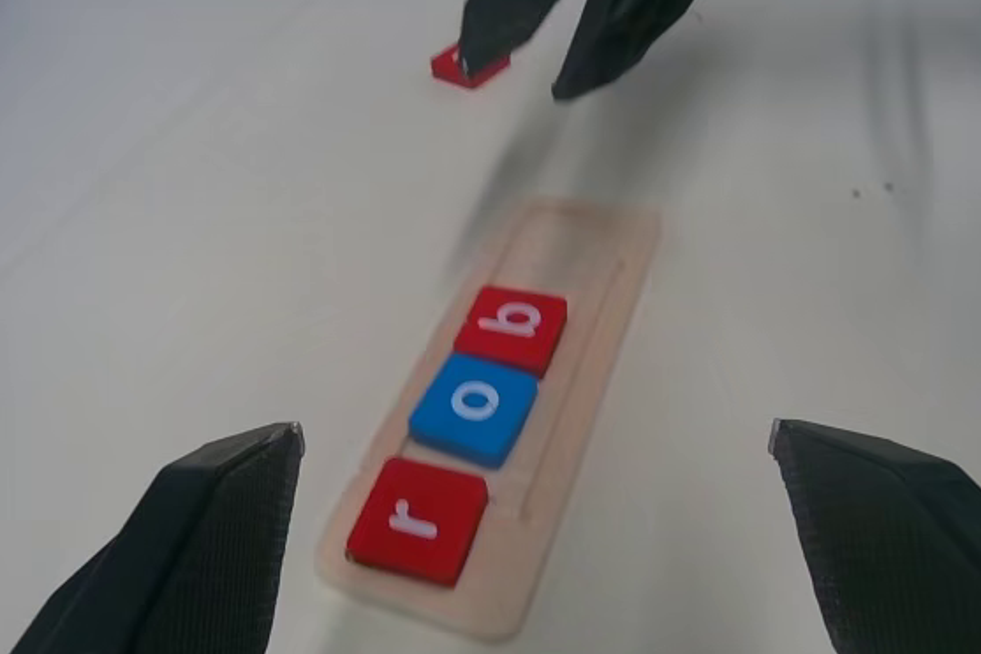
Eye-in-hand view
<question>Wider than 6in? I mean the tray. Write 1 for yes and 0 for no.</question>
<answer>0</answer>
